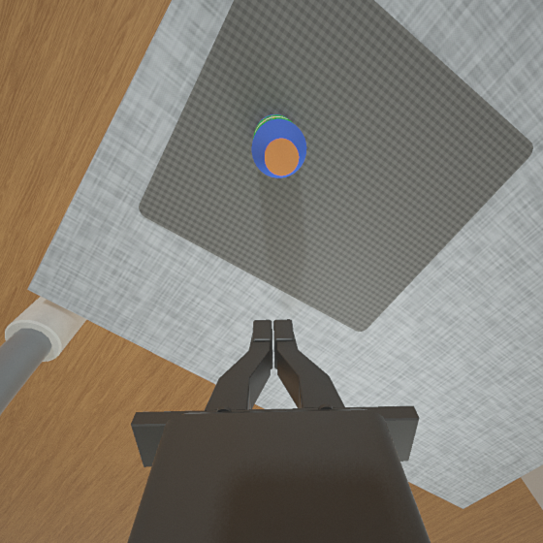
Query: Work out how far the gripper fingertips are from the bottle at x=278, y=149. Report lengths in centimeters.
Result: 17.7
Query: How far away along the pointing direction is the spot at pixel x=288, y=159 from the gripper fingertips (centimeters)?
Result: 16.2
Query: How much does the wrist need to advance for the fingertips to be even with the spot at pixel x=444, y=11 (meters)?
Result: 0.327
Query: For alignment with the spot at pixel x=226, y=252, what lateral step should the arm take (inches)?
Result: left: 2.6
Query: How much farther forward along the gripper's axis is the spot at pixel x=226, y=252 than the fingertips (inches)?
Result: 12.9
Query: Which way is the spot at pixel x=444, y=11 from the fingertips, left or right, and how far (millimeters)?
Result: right: 199
